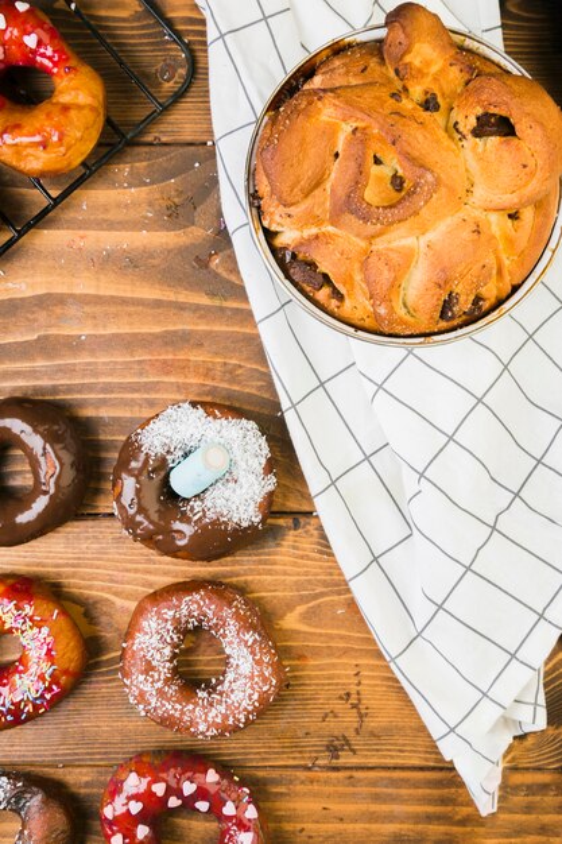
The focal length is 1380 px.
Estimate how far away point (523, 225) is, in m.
0.621
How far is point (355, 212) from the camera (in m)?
0.607
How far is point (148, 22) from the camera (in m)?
0.754
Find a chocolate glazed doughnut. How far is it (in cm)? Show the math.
Location: (206, 508)
Opposite edges: (115, 504), (271, 463)
Size in the image = √((271 - 115)² + (504 - 463)²) = 161 px
Actual size ≈ 8.8 cm
Distance from the camera = focal length × actual size / size in the image = 1380 × 8.8 / 161 = 75.4 cm
